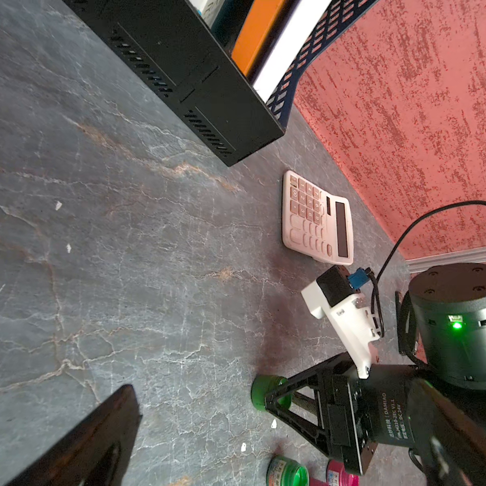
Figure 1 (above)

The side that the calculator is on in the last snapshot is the right.
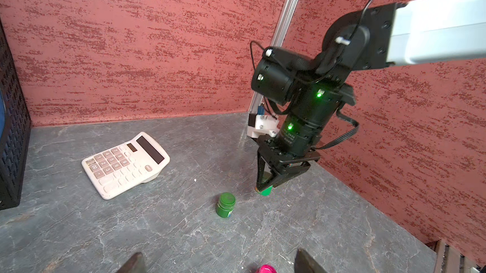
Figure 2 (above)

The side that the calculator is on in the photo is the left.
